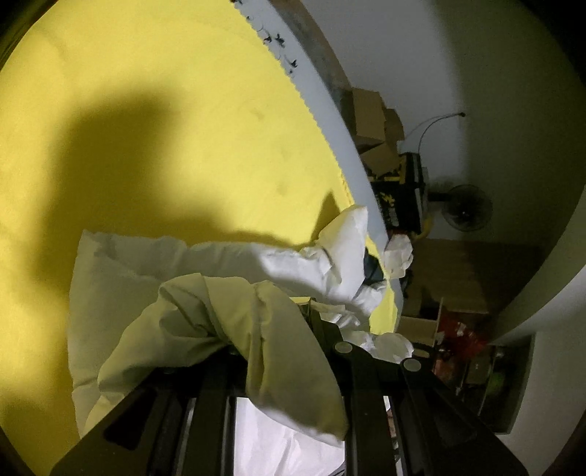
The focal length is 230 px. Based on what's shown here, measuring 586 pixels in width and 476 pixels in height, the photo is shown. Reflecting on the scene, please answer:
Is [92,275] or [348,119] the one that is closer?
[92,275]

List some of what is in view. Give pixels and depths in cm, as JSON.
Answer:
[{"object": "yellow bed sheet", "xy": [176, 121], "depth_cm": 13.5}]

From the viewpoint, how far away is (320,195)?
11.46 inches

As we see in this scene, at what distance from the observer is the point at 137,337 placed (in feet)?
0.210

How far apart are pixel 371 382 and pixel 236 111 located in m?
0.217

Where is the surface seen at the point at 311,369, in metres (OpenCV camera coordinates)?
(0.008, 0.041, 0.067)

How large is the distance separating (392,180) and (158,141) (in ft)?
5.003

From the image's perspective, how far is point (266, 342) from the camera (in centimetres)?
7.1

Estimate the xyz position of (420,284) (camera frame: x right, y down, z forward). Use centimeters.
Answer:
(139.7, 40.4, 206.1)

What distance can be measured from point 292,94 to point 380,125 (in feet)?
2.990

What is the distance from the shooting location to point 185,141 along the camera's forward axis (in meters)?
0.144

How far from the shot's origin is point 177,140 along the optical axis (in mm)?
138

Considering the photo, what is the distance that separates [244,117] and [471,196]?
5.885 feet

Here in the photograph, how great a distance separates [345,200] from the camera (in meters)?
0.359

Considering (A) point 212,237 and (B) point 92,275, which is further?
(A) point 212,237

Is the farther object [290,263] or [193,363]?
[290,263]

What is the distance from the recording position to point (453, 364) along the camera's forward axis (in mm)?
1534

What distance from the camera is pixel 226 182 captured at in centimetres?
17.5
